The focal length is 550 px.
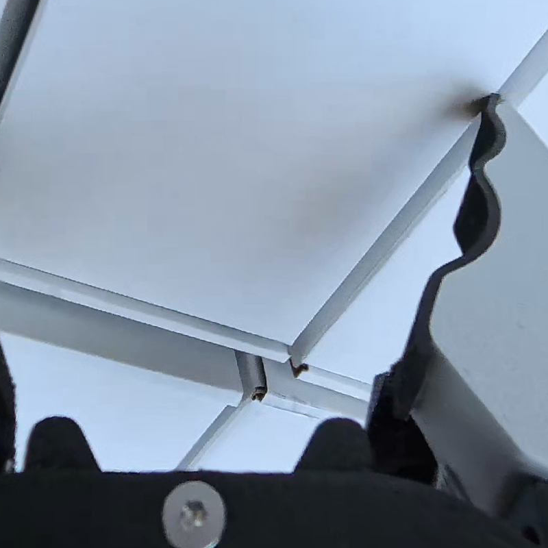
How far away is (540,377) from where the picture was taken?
0.075 metres

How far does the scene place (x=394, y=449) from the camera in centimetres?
10.6

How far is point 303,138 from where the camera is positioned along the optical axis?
134mm

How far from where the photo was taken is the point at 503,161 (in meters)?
0.104

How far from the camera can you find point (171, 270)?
0.155 meters
